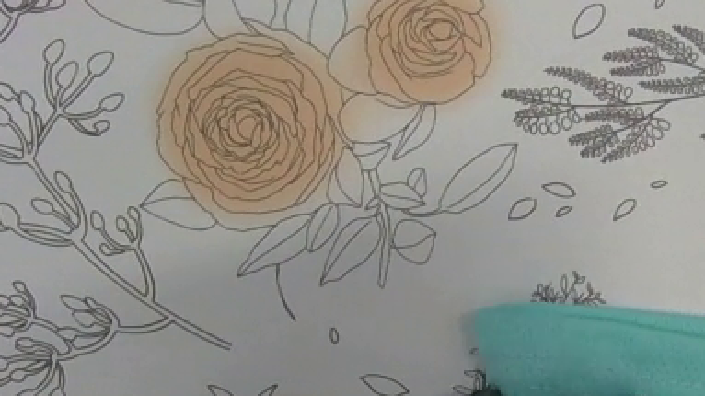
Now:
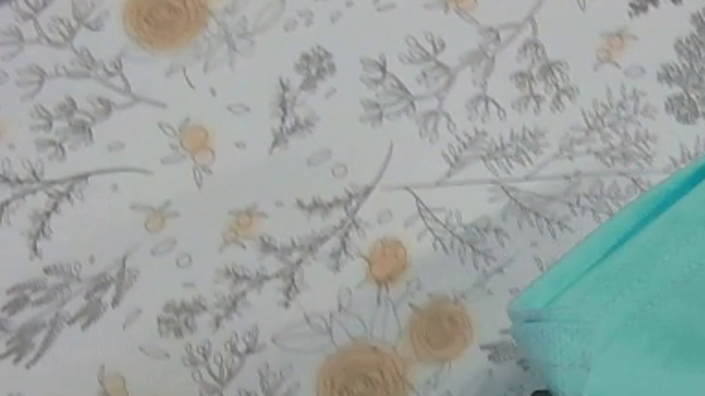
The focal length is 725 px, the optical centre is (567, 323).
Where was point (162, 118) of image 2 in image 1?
[219, 374]
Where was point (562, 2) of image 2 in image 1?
out of view
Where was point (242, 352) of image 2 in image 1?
out of view
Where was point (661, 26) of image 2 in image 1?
out of view
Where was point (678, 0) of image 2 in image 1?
out of view
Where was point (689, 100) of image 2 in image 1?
out of view
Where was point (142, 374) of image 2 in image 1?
out of view
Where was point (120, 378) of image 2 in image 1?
out of view
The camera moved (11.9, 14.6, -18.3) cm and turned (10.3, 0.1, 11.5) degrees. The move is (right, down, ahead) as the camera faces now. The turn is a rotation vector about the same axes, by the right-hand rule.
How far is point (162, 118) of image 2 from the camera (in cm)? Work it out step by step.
Same point in image 1: (219, 374)
Lens distortion: small
Corrected for the turn = (219, 374) rotated by (-10.3, -0.1, -11.5) degrees = (235, 580)
Parallax in y = 580 − 118 = 462 px
Pixels from centre = 580 − 323 = 257 px
Depth = (focal length × move down − pixels from centre × move ahead) ÷ parallax = (725 × 14.6 − 257 × (-18.3)) ÷ 462 = (10585 − (-4703.1)) ÷ 462 = 15288.1 ÷ 462 = 33.1 cm
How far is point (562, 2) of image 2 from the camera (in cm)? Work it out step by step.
Same point in image 1: out of view, so can't triangulate
Estimated depth ≈ 34.0 cm
